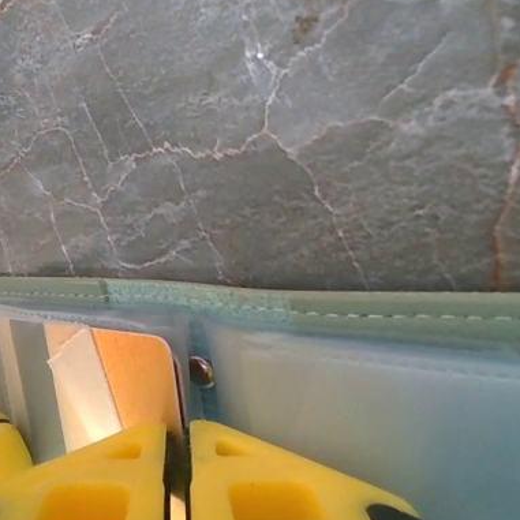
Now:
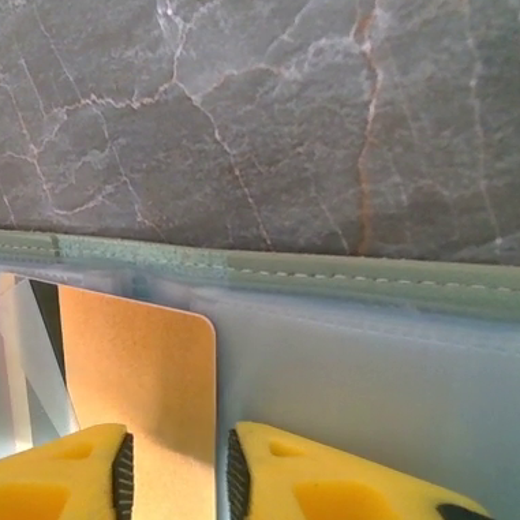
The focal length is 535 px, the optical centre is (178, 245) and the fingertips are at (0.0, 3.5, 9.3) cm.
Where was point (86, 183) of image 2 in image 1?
[158, 237]
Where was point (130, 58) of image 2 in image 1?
[211, 104]
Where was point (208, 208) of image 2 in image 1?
[303, 270]
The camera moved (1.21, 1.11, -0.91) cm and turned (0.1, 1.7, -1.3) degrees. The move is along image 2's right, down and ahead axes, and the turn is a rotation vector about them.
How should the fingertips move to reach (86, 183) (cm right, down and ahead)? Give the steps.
Same point in image 1: (158, 237)
Lens distortion: small
Without the rotation = (158, 237) rotated by (-0.1, -1.7, 1.3) degrees = (142, 237)
Shift in x = 142 - 86 = 56 px
Pixels from centre = 142 - 178 = -36 px
Depth = (focal length * move right - pixels from centre * move ahead) / shift = (535 * 1.21 - (-36) * (-0.91)) / 56 = (647.35 - 32.76) / 56 = 614.59 / 56 = 11.0 cm
Right of the camera = (x - centre x) * depth / focal length = (86 - 178) * 11.0 / 535 = -1.9 cm
Down from the camera = (y - centre y) * depth / focal length = (183 - 245) * 11.0 / 535 = -1.3 cm
Offset = (right, down, depth) - fingertips = (-1.9, -1.3, 11.0) - (0.0, 3.5, 9.3) = (-1.9, -4.8, 1.7) cm
Would the fingertips close on that exact spot? no
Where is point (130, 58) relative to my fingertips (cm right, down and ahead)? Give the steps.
Same point in image 1: (211, 104)
Lens distortion: small
Without the rotation = (211, 104) rotated by (-0.1, -1.7, 1.3) degrees = (198, 106)
Shift in x = 198 - 130 = 68 px
Pixels from centre = 198 - 178 = 20 px
Depth = (focal length * move right - pixels from centre * move ahead) / shift = (535 * 1.21 - 20 * (-0.91)) / 68 = (647.35 - (-18.2)) / 68 = 665.55 / 68 = 9.8 cm
Right of the camera = (x - centre x) * depth / focal length = (130 - 178) * 9.8 / 535 = -0.9 cm
Down from the camera = (y - centre y) * depth / focal length = (58 - 245) * 9.8 / 535 = -3.4 cm
Offset = (right, down, depth) - fingertips = (-0.9, -3.4, 9.8) - (0.0, 3.5, 9.3) = (-0.9, -6.9, 0.5) cm
Would the fingertips close on that exact spot? no
